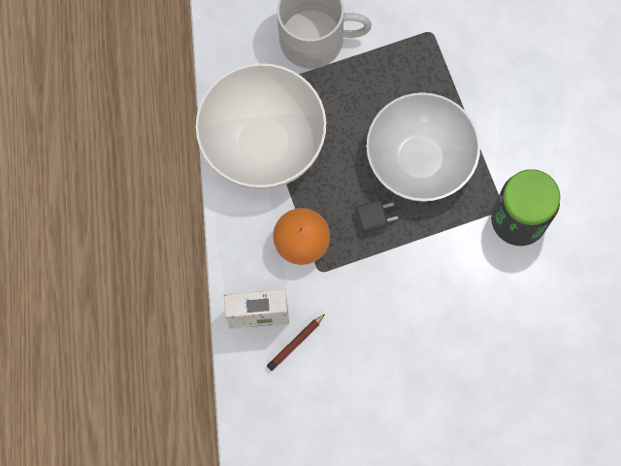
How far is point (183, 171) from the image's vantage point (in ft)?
8.20

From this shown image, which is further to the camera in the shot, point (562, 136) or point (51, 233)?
point (51, 233)

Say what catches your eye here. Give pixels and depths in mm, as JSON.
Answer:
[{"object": "bowl", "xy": [423, 147], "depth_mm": 1682}, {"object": "mug", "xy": [314, 25], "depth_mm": 1727}]

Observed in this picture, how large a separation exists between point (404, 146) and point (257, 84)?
0.21m

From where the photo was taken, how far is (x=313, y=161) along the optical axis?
1617 mm

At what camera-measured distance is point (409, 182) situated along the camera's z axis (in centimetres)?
166.9

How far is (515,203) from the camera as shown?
1548mm

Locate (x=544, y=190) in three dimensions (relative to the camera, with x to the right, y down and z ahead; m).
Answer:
(0.285, -0.051, 1.551)

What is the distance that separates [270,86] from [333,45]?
0.10 m

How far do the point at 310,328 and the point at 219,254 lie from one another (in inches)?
6.08

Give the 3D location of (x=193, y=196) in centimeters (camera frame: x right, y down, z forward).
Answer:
(-22.8, -7.1, 248.7)

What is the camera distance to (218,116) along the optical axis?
5.489 ft

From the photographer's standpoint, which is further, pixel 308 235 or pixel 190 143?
pixel 190 143

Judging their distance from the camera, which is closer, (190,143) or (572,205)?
(572,205)

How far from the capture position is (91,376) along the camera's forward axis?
94.56 inches

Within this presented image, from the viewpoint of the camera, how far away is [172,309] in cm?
243.2

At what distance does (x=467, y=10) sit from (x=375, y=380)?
1.706 ft

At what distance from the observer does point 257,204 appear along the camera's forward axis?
1670mm
